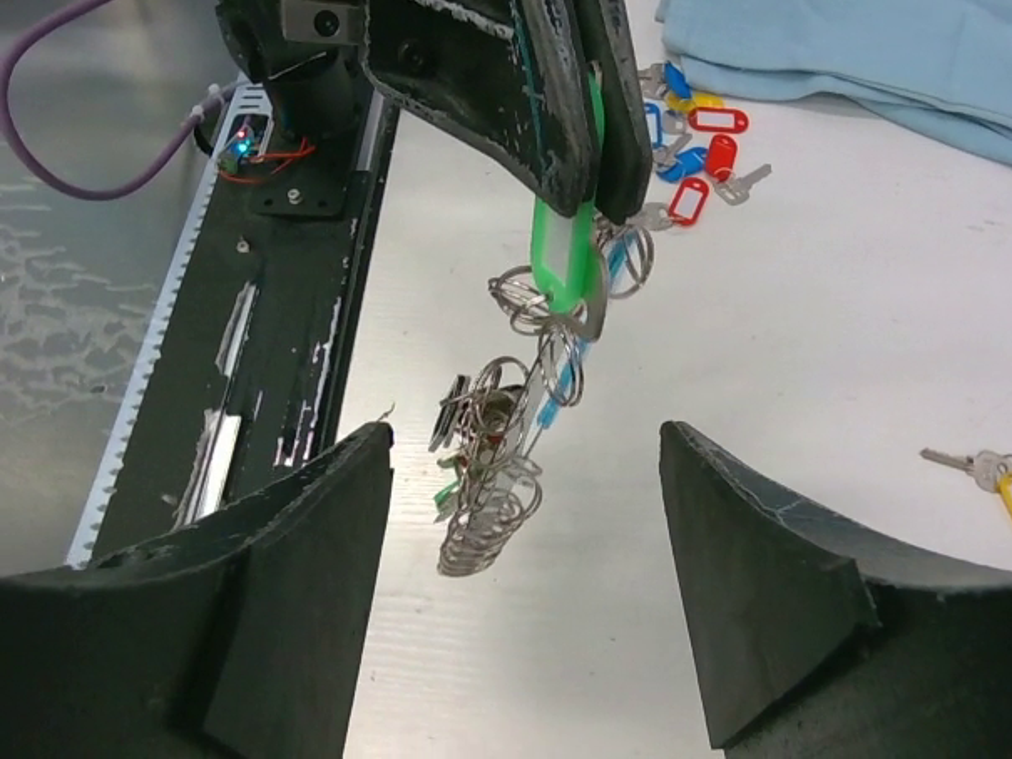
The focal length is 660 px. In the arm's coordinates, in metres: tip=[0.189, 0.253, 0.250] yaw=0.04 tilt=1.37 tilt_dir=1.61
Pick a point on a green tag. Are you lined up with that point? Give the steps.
Green tag: at (562, 258)
Where the gripper would land if lowered straight down: (521, 591)
Gap right in the picture ≈ 0.007 m
Gap up in the picture ≈ 0.024 m
Picture right, in the arm's axes = (cos(yaw), sin(yaw)) = (cos(0.04), sin(0.04)) = (0.999, 0.040)
Picture up, in the arm's axes = (-sin(yaw), cos(yaw)) = (-0.040, 0.999)
Move = gap right × picture right + gap up × picture up = 0.007 × (0.999, 0.040) + 0.024 × (-0.040, 0.999) = (0.006, 0.024) m
Goal = tip + move = (0.189, 0.253) + (0.006, 0.024) = (0.195, 0.277) m
Distance to move = √(0.006² + 0.024²) = 0.025 m
Lined up (within 0.02 m)? 0.025 ≥ 0.02, so no
